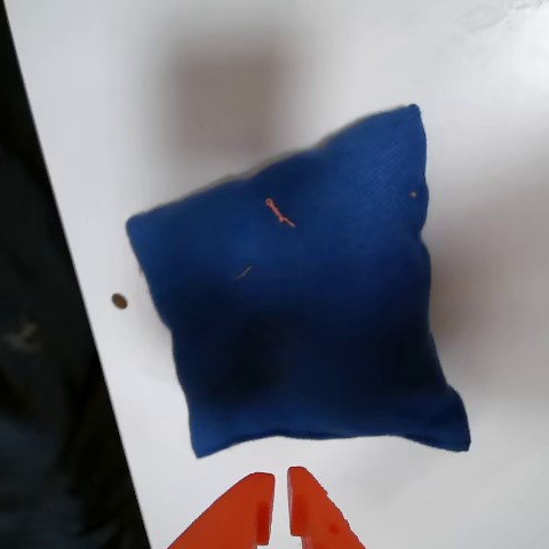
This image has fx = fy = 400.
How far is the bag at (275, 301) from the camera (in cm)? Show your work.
True size ~ 10.2 cm
Endpoints: (162, 318), (429, 279)
Size in pixels = sqrt((429 - 162)**2 + (318 - 279)**2) = 270 px
Depth = focal length * true size / size in pixels = 400 * 10.2 / 270 = 15.1 cm
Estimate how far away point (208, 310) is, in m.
0.155
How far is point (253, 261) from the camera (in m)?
0.139
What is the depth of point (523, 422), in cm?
15.2
